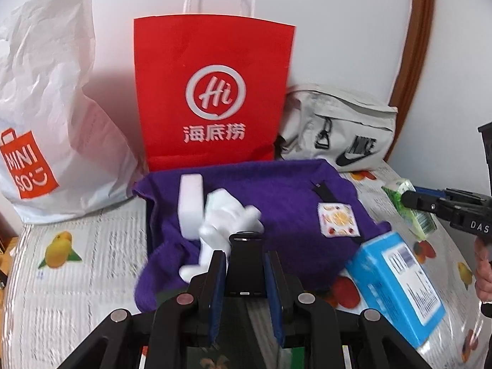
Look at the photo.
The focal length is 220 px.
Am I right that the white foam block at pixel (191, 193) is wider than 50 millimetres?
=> no
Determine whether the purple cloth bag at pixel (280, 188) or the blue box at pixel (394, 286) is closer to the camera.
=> the blue box
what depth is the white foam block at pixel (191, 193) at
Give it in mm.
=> 273 millimetres
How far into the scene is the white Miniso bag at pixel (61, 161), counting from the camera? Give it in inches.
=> 7.3 inches
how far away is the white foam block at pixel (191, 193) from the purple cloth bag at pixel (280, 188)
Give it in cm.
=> 17.4 centimetres
